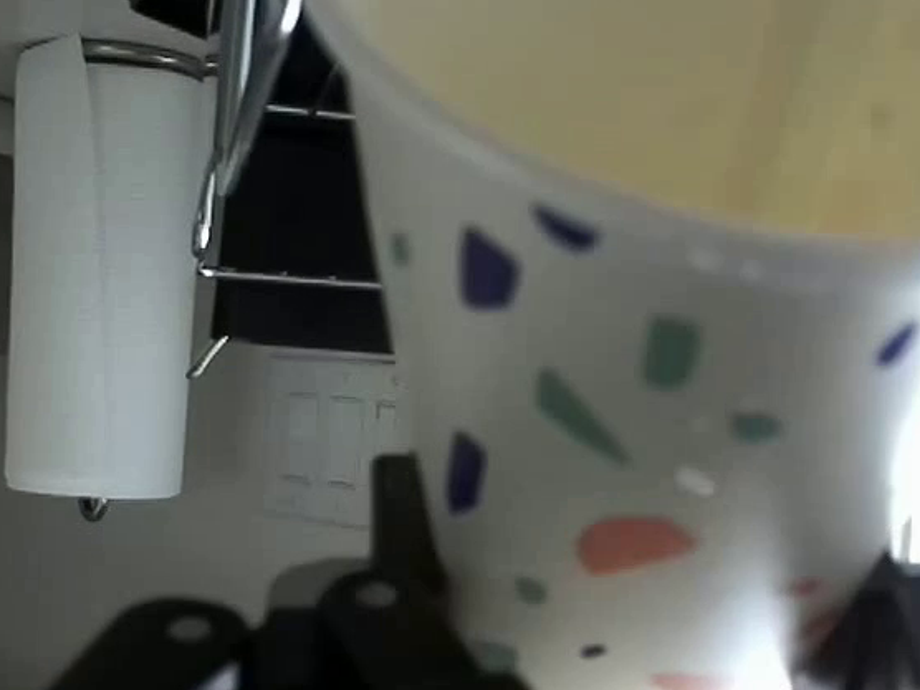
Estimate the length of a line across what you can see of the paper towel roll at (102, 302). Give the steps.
True size ≈ 27.3 cm
Edges: (92, 495), (115, 65)
Size in the image = √((115 - 92)² + (495 - 65)²) = 431 px
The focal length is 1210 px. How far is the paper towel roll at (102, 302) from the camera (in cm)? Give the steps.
Depth = focal length × true size / size in the image = 1210 × 27.3 / 431 = 76.6 cm
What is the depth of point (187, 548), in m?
0.984
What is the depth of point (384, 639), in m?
0.114
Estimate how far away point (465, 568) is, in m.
0.129
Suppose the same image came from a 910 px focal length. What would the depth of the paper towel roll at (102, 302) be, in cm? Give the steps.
Depth = focal length × true size / size in the image = 910 × 27.3 / 431 = 57.6 cm
